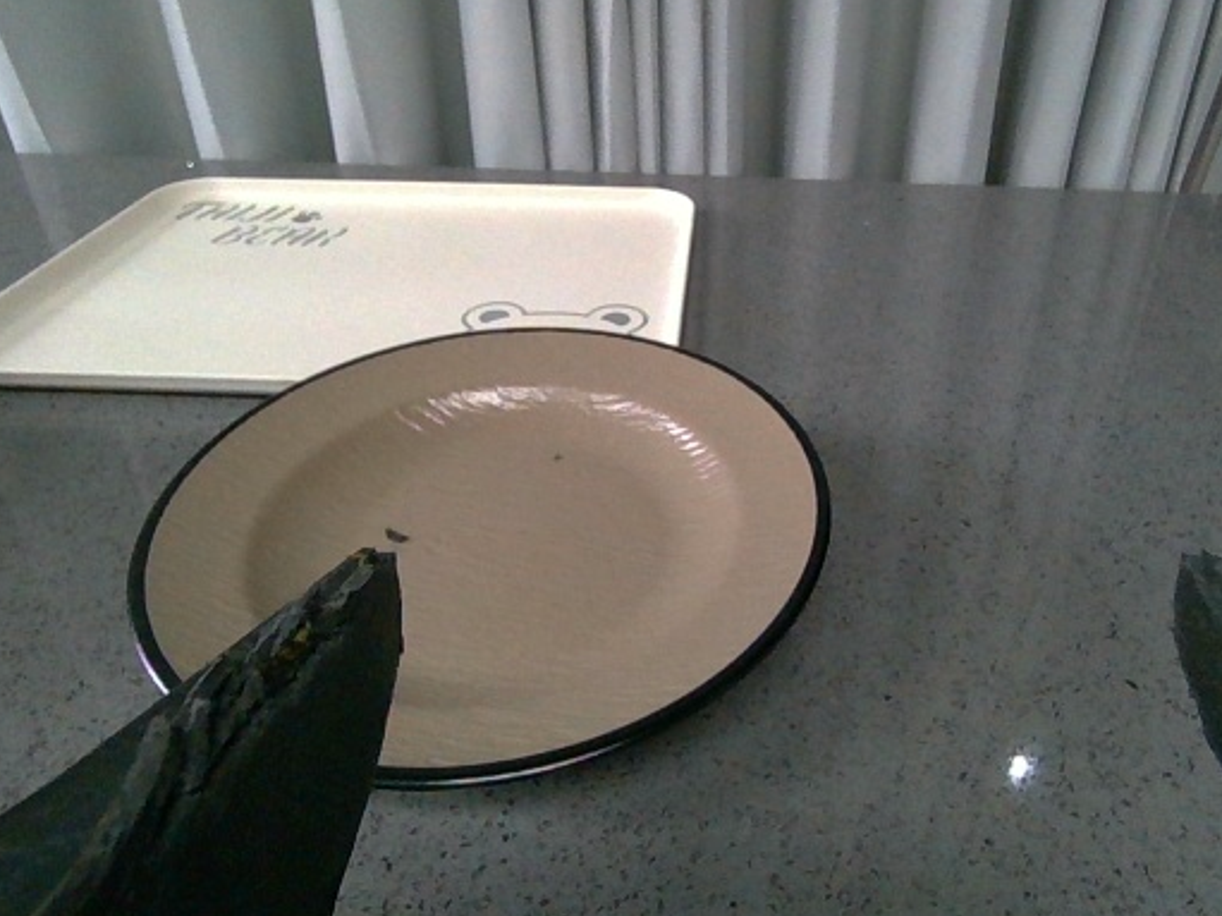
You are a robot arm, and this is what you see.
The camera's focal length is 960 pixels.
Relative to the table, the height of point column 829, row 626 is 0.000 m.
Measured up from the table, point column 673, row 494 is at 0.024 m.
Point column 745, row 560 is 0.034 m above the table.
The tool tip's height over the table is 0.173 m.
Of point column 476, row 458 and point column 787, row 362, point column 787, row 362 is lower.
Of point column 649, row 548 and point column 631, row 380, point column 649, row 548 is lower.
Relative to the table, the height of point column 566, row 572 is 0.017 m.
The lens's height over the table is 0.243 m.
